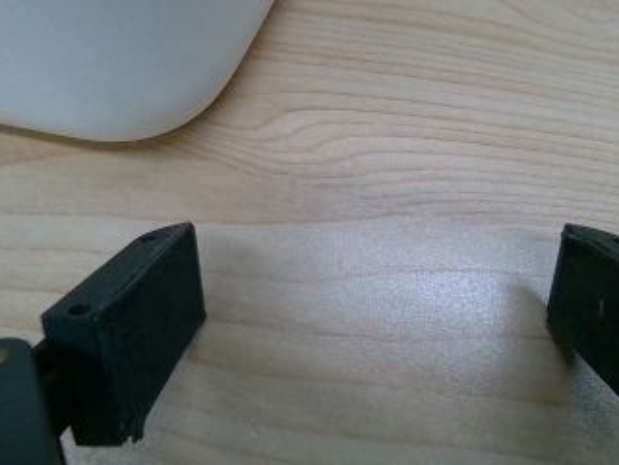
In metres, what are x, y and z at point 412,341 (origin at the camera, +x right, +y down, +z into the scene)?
(0.024, 0.025, 0.096)

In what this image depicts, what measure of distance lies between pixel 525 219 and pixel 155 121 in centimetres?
10.0

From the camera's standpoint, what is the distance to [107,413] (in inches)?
2.59

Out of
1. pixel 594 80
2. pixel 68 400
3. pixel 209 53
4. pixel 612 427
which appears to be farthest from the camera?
pixel 594 80

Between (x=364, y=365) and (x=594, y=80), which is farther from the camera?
(x=594, y=80)

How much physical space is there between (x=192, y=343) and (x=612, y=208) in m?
0.11

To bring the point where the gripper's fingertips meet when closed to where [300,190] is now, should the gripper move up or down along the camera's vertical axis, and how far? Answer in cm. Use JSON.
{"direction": "up", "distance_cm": 1.8}

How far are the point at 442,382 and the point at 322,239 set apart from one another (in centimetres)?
4.5

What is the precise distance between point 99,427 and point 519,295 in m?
0.09

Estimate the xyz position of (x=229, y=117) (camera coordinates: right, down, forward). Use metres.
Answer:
(-0.024, -0.035, 0.130)

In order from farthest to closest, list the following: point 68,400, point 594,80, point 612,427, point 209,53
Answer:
point 594,80 → point 209,53 → point 612,427 → point 68,400

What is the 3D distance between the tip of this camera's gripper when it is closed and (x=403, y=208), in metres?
0.01

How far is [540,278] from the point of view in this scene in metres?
0.10

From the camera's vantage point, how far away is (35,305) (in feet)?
0.35

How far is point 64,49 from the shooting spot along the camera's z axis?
0.285 feet

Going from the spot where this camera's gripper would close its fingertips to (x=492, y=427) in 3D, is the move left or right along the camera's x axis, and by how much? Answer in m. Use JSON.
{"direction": "right", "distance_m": 0.022}

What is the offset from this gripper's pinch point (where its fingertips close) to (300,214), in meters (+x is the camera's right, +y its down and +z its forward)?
(-0.020, -0.011, 0.002)

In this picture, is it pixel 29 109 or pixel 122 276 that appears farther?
pixel 29 109

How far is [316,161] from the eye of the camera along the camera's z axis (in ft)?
0.40

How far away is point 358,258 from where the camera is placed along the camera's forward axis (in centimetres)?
10.6

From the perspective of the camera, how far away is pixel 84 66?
0.09 m

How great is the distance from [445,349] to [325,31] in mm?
111

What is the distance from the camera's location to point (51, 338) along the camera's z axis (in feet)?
0.21

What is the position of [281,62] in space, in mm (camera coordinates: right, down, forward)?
(-9, -56, 139)

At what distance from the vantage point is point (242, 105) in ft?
0.43

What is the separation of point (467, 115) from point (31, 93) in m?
0.11

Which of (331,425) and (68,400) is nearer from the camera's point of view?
(68,400)
